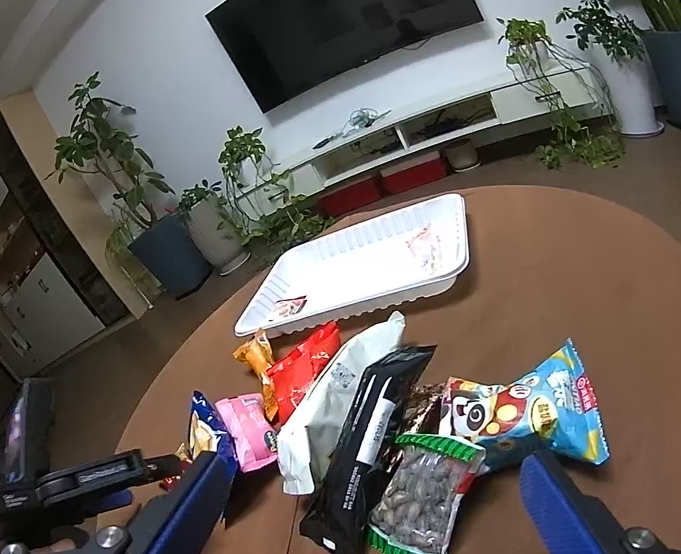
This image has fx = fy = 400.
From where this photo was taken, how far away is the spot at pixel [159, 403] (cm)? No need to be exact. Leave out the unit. 46
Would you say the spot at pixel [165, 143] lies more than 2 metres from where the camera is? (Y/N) Y
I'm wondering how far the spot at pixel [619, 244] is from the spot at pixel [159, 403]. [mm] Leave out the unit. 548
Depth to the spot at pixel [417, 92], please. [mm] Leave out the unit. 2033
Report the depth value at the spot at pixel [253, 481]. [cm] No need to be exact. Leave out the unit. 27
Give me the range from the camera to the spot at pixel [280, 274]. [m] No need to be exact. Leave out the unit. 0.55
